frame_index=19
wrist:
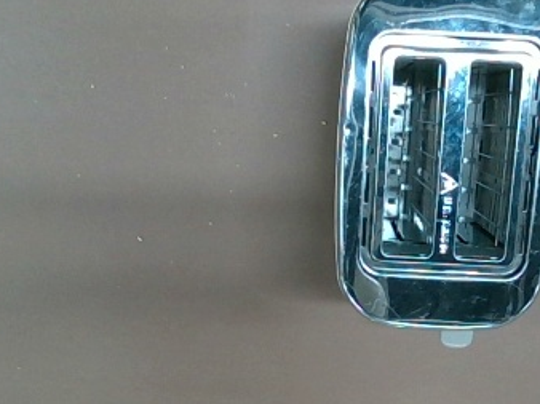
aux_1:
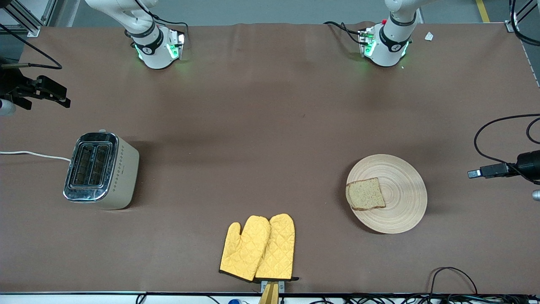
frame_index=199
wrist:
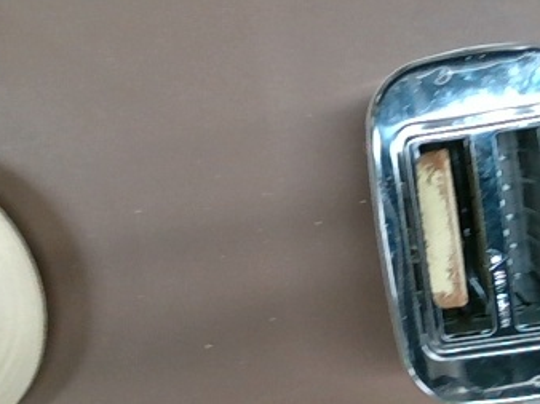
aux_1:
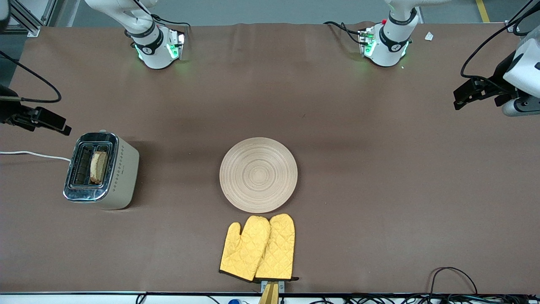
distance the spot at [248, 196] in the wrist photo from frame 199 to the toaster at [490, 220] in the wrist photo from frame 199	10.6 inches
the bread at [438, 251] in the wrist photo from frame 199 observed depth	16.5 inches
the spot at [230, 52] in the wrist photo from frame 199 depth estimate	23.8 inches
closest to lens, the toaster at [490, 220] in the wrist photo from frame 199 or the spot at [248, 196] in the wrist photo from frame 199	the toaster at [490, 220] in the wrist photo from frame 199
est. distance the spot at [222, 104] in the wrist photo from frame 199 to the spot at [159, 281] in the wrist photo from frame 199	7.5 inches
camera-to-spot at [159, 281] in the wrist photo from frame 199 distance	25.3 inches
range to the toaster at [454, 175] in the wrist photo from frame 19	16.4 inches
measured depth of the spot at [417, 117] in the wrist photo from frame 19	17.6 inches
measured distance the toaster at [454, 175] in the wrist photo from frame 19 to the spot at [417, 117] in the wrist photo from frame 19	2.2 inches
